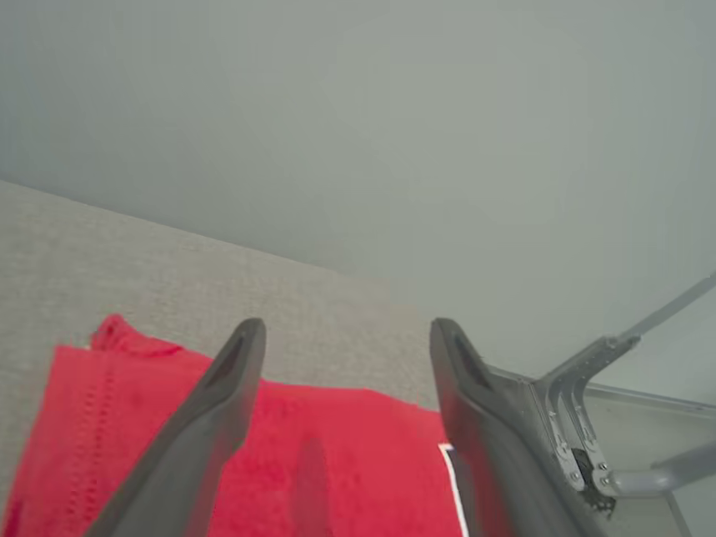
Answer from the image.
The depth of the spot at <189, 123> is 46 cm.
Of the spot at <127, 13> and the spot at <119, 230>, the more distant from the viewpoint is the spot at <127, 13>.
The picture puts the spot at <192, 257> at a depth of 23 cm.
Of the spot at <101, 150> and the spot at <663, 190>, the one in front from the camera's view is the spot at <101, 150>.
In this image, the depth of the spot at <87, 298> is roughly 18 cm.
